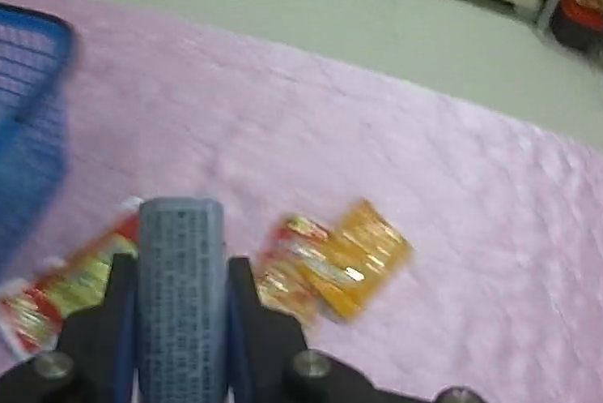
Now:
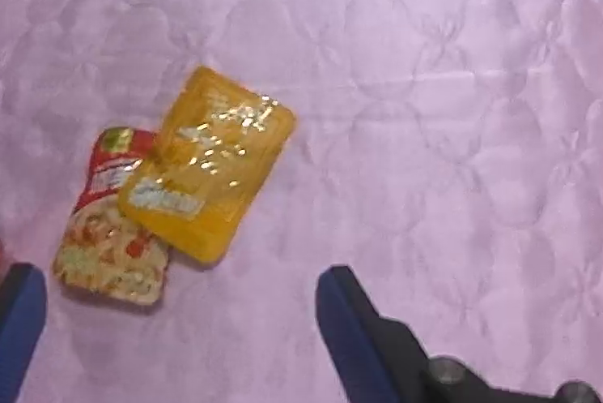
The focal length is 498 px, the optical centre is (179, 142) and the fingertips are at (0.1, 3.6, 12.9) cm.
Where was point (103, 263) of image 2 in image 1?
[275, 300]
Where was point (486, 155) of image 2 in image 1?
[514, 305]
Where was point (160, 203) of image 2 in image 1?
[326, 273]
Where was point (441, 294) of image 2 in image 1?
[475, 381]
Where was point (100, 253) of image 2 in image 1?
[275, 293]
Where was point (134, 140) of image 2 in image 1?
[314, 229]
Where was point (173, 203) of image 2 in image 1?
[334, 276]
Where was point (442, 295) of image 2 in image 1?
[476, 381]
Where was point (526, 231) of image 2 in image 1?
[529, 356]
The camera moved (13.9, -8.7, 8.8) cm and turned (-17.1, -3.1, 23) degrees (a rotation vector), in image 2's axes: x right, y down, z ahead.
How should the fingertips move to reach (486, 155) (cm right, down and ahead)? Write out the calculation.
Same point in image 1: (514, 305)
Lens distortion: large, but it has little effect on this depth
Corrected for the turn = (514, 305) rotated by (17.1, 3.1, -23) degrees = (559, 7)
Parallax in y = 7 - 155 = -148 px
Pixels from centre = 7 - 142 = -135 px
Depth = (focal length * move down - pixels from centre * move ahead) / parallax = (498 * (-8.7) - (-135) * 8.8) / (-148) = (-4332.6 - (-1188)) / (-148) = -3144.6 / (-148) = 21.2 cm
Right of the camera: about 15.2 cm
Down from the camera: about 0.6 cm
Offset = (right, down, depth) - fingertips = (15.2, 0.6, 21.2) - (0.1, 3.6, 12.9) = (15.1, -3.0, 8.3) cm
Between the fingers? no
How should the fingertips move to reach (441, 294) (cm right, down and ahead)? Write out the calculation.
Same point in image 1: (475, 381)
Lens distortion: large, but it has little effect on this depth
Corrected for the turn = (475, 381) rotated by (17.1, 3.1, -23) degrees = (534, 94)
Parallax in y = 94 - 294 = -200 px
Pixels from centre = 94 - 142 = -48 px
Depth = (focal length * move down - pixels from centre * move ahead) / parallax = (498 * (-8.7) - (-48) * 8.8) / (-200) = (-4332.6 - (-422.4)) / (-200) = -3910.2 / (-200) = 19.6 cm
Right of the camera: about 11.9 cm
Down from the camera: about 6.9 cm
Offset = (right, down, depth) - fingertips = (11.9, 6.9, 19.6) - (0.1, 3.6, 12.9) = (11.8, 3.3, 6.7) cm
Between the fingers? no
